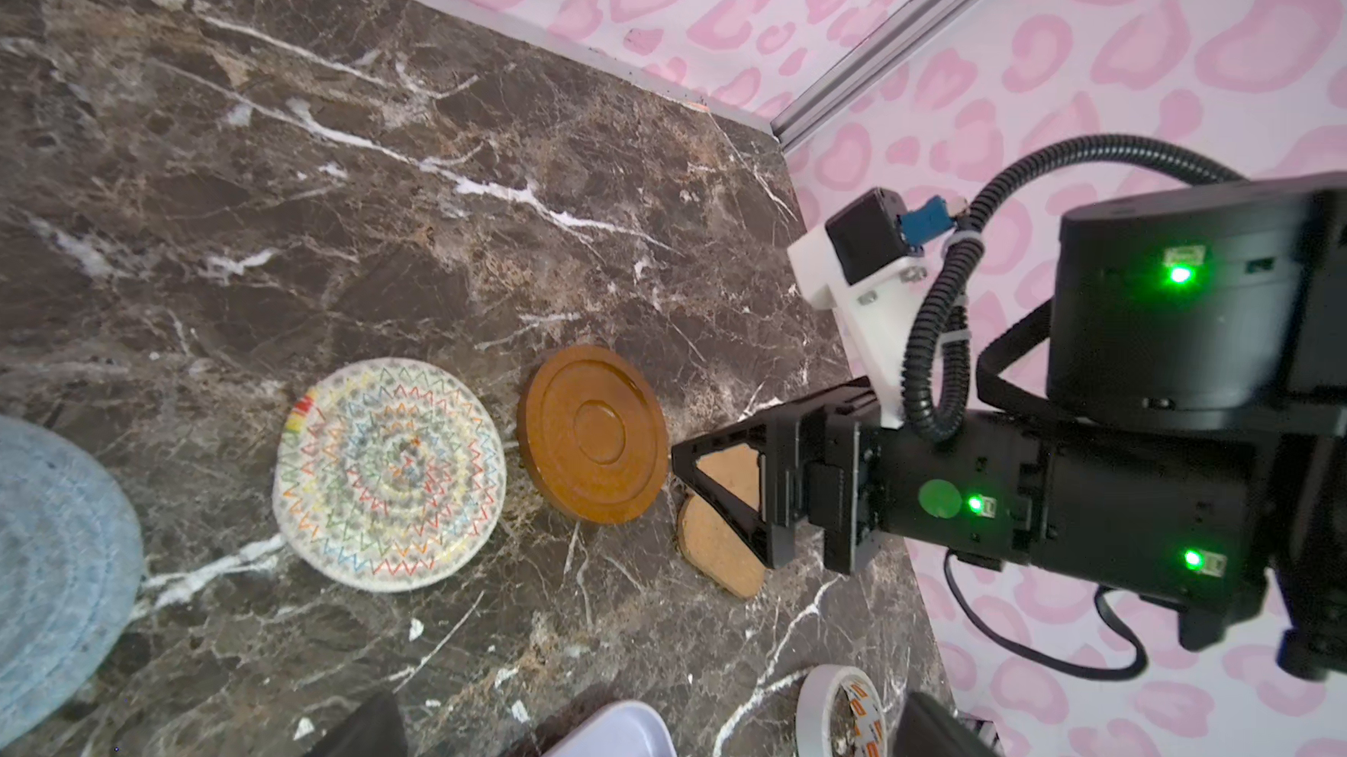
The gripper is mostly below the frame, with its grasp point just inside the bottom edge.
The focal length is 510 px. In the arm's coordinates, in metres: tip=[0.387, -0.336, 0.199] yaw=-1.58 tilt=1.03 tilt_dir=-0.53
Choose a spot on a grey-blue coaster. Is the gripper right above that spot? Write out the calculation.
Grey-blue coaster: pixel (36, 529)
Spot straight below the gripper: (372, 679)
Error right in the image ≈ -0.113 m
Error up in the image ≈ 0.048 m
Image right, in the arm's axes = (cos(yaw), sin(yaw)) = (cos(-1.58), sin(-1.58)) = (-0.009, -1.000)
Image up, in the arm's axes = (-sin(yaw), cos(yaw)) = (1.000, -0.009)
Move = error right × image right + error up × image up = -0.113 × (-0.009, -1.000) + 0.048 × (1.000, -0.009) = (0.049, 0.113) m
New position = tip + move = (0.387, -0.336) + (0.049, 0.113) = (0.436, -0.223) m
Length of the move = √(0.049² + 0.113²) = 0.123 m
Lined up (within 0.02 m)? 0.123 ≥ 0.02, so no
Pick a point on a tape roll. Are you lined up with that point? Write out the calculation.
Tape roll: pixel (829, 678)
Spot straight below the gripper: (372, 679)
Error right in the image ≈ 0.325 m
Error up in the image ≈ -0.014 m
Image right, in the arm's axes = (cos(yaw), sin(yaw)) = (cos(-1.58), sin(-1.58)) = (-0.009, -1.000)
Image up, in the arm's axes = (-sin(yaw), cos(yaw)) = (1.000, -0.009)
Move = error right × image right + error up × image up = 0.325 × (-0.009, -1.000) + (-0.014) × (1.000, -0.009) = (-0.017, -0.325) m
New position = tip + move = (0.387, -0.336) + (-0.017, -0.325) = (0.370, -0.661) m
Length of the move = √((-0.017)² + (-0.325)²) = 0.325 m
Lined up (within 0.02 m)? 0.325 ≥ 0.02, so no
